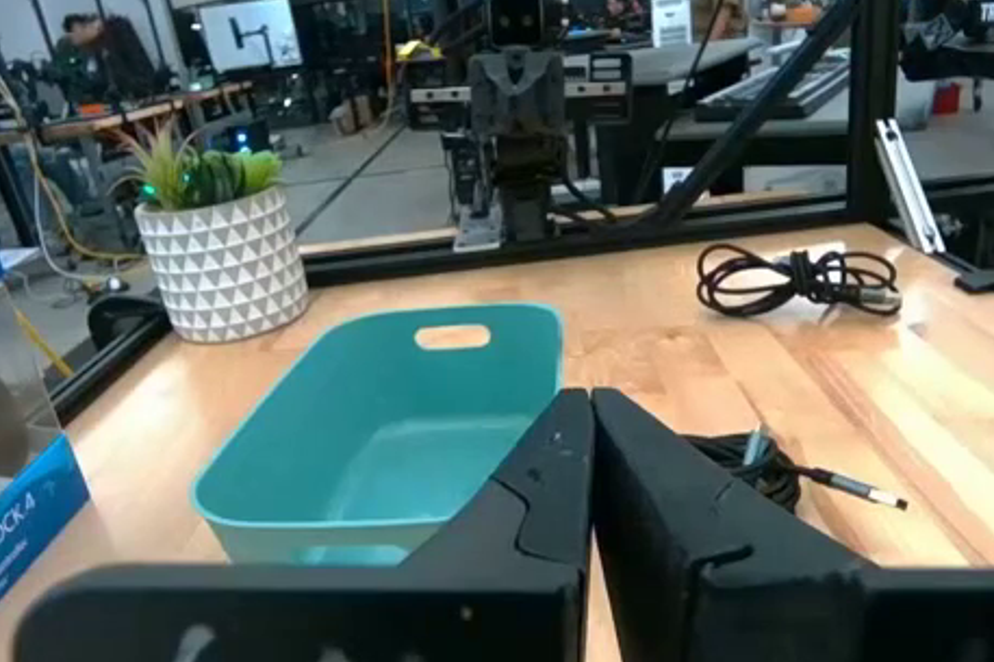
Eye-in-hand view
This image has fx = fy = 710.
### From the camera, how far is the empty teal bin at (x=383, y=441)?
17.7 inches

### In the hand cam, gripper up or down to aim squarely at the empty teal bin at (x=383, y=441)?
down

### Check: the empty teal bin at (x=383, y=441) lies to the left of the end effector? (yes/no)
yes

